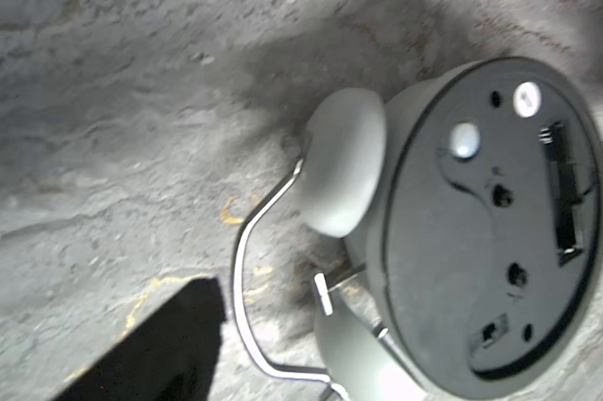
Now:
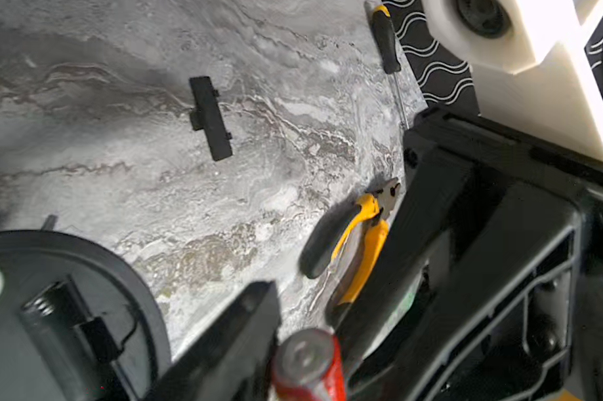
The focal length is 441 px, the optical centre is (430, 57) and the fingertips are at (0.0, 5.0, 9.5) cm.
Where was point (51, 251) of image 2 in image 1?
[564, 95]
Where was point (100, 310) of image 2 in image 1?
[575, 159]
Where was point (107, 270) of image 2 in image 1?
[588, 130]
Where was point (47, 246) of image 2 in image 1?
[563, 89]
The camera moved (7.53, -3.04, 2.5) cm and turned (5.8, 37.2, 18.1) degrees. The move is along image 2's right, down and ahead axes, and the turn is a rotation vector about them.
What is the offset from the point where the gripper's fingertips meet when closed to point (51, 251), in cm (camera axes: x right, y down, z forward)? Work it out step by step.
Same point in image 1: (564, 95)
Lens distortion: small
Without the rotation = (564, 95) rotated by (-5.8, -37.2, -18.1) degrees = (285, 144)
Parallax in x = 285 - 51 = 234 px
Pixels from centre = 285 - 430 = -145 px
Depth = (focal length × move right - pixels from centre × move ahead) / parallax = (441 × 7.53 - (-145) × 2.5) / 234 = (3320.73 - (-362.5)) / 234 = 3683.23 / 234 = 15.7 cm
Right of the camera ≈ -13.5 cm
Down from the camera ≈ 6.5 cm
From the fingertips = (right, down, depth) - fingertips = (-13.5, 6.5, 15.7) - (0.0, 5.0, 9.5) = (-13.5, 1.5, 6.2) cm
Between the fingers? no
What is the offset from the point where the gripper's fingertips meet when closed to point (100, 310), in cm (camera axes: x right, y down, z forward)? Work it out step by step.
Same point in image 1: (575, 159)
Lens distortion: small
Without the rotation = (575, 159) rotated by (-5.8, -37.2, -18.1) degrees = (316, 201)
Parallax in x = 316 - 100 = 216 px
Pixels from centre = 316 - 430 = -114 px
Depth = (focal length × move right - pixels from centre × move ahead) / parallax = (441 × 7.53 - (-114) × 2.5) / 216 = (3320.73 - (-285)) / 216 = 3605.73 / 216 = 16.7 cm
Right of the camera ≈ -12.5 cm
Down from the camera ≈ 9.1 cm
From the fingertips = (right, down, depth) - fingertips = (-12.5, 9.1, 16.7) - (0.0, 5.0, 9.5) = (-12.5, 4.1, 7.2) cm
Between the fingers? no
